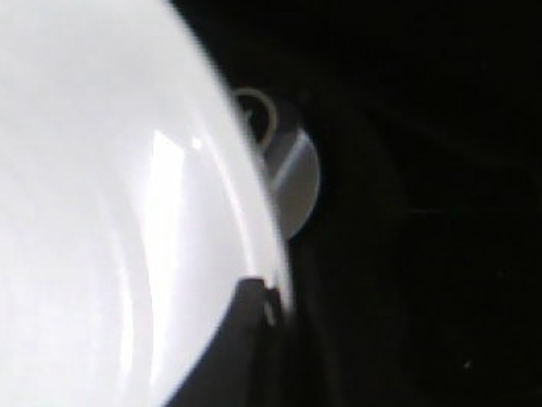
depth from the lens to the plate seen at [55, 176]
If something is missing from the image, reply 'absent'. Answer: 0.146 metres.
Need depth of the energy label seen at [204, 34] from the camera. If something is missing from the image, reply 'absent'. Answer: absent
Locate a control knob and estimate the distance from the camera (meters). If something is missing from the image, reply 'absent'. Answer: [289, 169], 0.190 metres
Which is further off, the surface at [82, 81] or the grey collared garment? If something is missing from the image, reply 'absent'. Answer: absent
